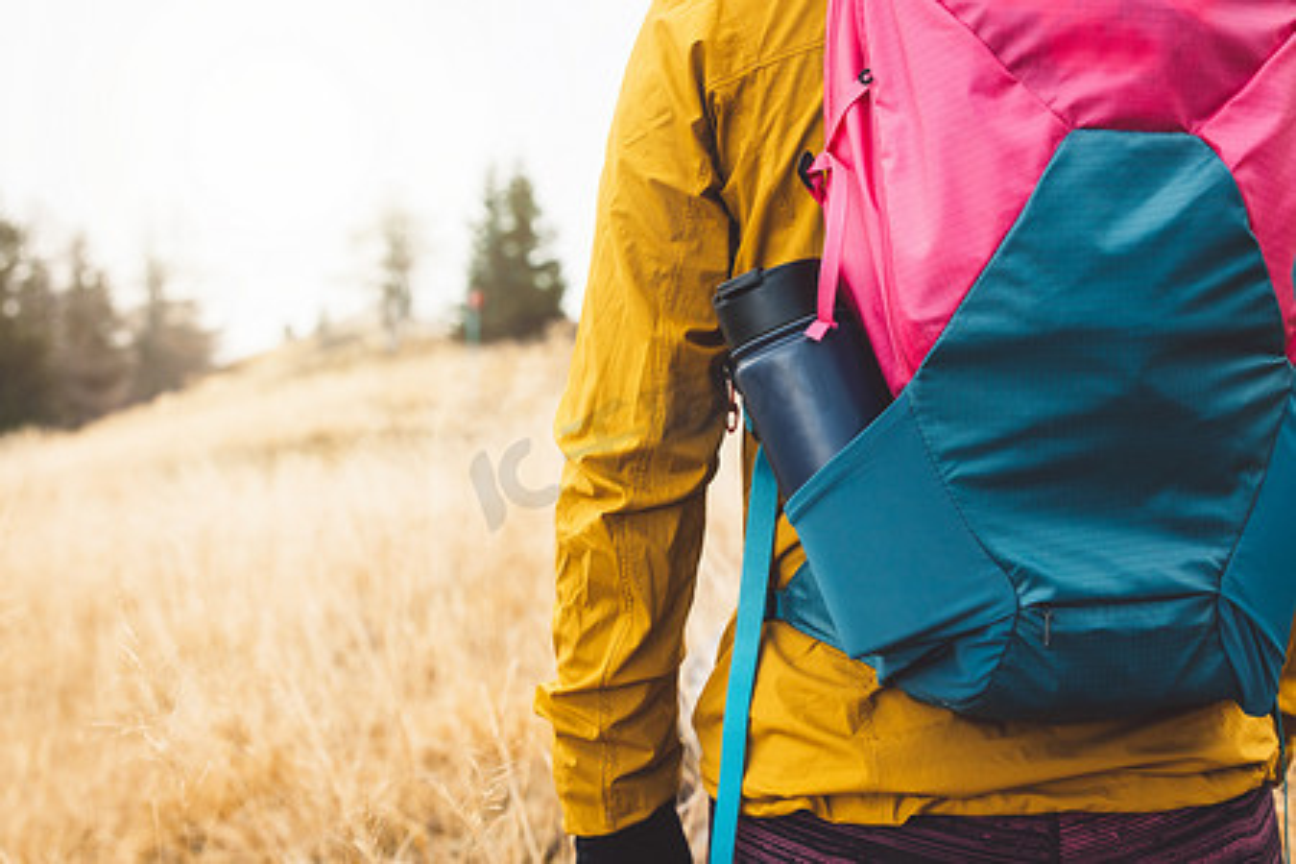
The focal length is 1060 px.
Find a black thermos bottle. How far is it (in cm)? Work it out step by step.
Location: (799, 370)
Edge pixels: (761, 272), (828, 459)
Size in the image = sqrt((828 - 761)**2 + (459 - 272)**2) = 199 px
Actual size ~ 14.3 cm
Distance from the camera = focal length * actual size / size in the image = 1060 * 14.3 / 199 = 76.2 cm
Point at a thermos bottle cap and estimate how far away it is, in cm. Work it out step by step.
Location: (767, 303)
Edge pixels: (721, 321), (816, 277)
Size in the image = sqrt((816 - 721)**2 + (321 - 277)**2) = 105 px
Actual size ~ 7.6 cm
Distance from the camera = focal length * actual size / size in the image = 1060 * 7.6 / 105 = 76.7 cm
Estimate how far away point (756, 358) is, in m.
0.769
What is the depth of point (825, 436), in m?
0.762
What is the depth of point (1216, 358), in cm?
74.7
